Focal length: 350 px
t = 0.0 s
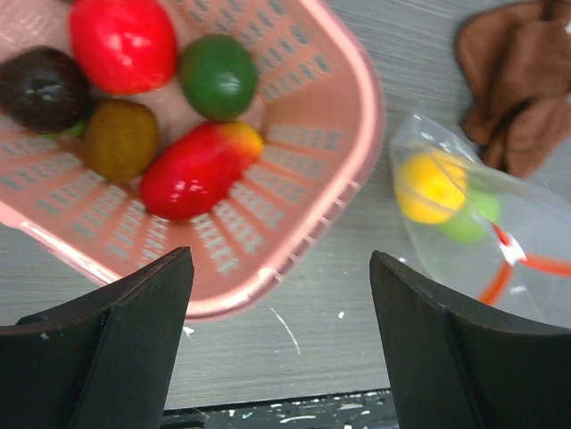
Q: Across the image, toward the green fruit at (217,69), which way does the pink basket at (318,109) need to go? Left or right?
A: left
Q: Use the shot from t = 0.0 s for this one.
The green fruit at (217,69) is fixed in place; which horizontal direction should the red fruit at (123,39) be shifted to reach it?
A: right
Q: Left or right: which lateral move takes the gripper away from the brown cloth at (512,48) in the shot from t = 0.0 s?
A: left
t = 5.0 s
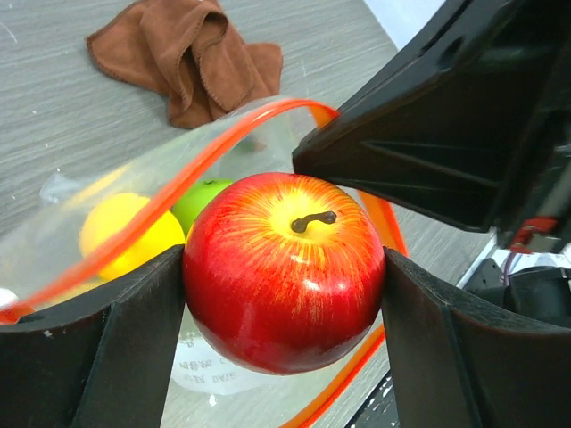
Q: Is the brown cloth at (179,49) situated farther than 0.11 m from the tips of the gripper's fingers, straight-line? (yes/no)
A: yes
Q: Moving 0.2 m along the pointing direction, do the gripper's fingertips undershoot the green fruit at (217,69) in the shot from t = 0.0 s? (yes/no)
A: no
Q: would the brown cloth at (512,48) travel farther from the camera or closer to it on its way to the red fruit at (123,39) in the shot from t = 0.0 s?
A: closer
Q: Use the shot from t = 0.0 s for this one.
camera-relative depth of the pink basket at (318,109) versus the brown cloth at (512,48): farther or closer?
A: closer
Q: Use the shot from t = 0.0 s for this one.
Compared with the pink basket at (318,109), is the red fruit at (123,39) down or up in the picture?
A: up
